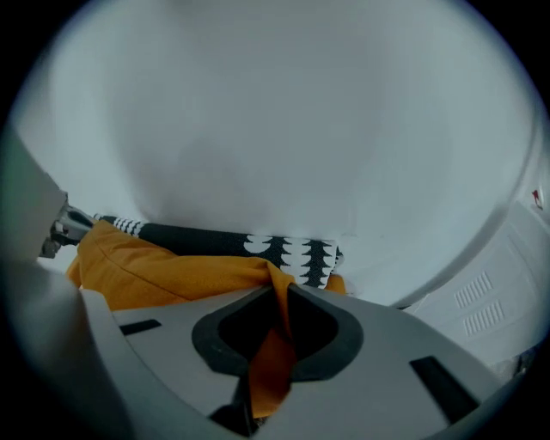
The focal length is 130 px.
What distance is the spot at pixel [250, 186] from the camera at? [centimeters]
~17.8 centimeters
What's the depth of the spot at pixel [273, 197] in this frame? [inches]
~7.2 inches
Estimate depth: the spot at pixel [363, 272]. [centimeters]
~23.8 centimeters
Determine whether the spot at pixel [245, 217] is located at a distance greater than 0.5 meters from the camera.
no
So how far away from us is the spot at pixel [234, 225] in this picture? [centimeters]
~23.3 centimeters
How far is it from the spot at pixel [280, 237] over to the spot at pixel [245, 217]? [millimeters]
~69 millimeters
